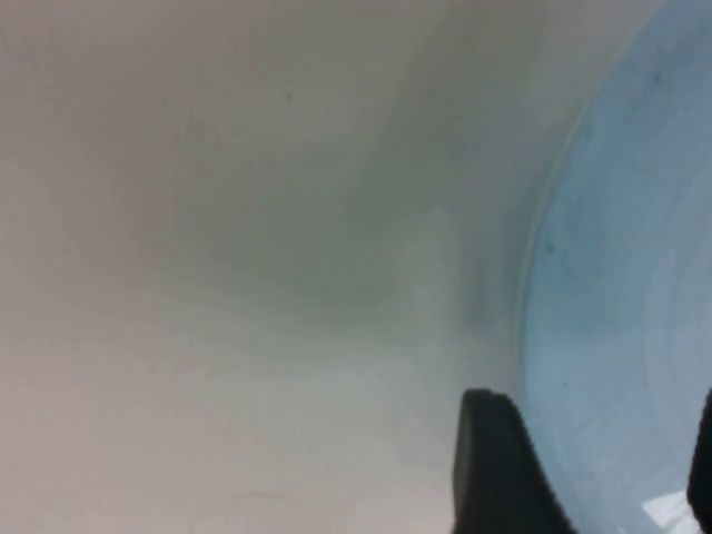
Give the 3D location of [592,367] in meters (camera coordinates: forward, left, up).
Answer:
(0.147, -0.050, -0.020)

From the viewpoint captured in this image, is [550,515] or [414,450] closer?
[550,515]

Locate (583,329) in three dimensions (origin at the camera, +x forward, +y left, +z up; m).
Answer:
(0.146, -0.048, -0.012)

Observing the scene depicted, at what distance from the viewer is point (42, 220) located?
0.429 feet

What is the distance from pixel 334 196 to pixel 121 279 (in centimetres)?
4.5

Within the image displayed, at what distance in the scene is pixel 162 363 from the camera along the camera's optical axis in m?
0.137

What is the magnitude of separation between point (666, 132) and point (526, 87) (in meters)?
0.031

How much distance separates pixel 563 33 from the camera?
0.463ft

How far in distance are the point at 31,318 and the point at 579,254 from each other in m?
0.111

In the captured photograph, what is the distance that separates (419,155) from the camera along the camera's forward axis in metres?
0.140

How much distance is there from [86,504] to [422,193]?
9.3 cm

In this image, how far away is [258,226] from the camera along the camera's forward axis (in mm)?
137

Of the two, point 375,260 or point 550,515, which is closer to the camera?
point 550,515

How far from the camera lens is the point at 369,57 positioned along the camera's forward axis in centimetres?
13.6

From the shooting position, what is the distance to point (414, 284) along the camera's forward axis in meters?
0.143

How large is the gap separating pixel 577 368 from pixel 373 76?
7.6 centimetres

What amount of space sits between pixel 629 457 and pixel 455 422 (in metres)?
0.040

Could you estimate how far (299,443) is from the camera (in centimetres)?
14.3

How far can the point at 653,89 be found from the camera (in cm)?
14.2

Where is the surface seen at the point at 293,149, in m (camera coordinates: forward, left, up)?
(0.136, 0.013, 0.025)
